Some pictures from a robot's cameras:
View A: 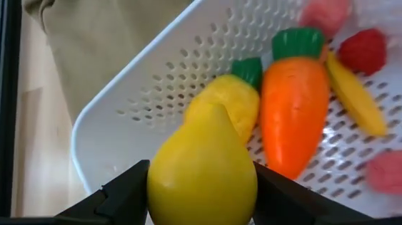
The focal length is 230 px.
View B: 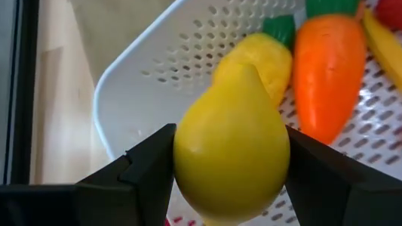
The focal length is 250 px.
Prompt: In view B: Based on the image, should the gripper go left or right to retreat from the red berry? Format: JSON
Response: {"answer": "left"}

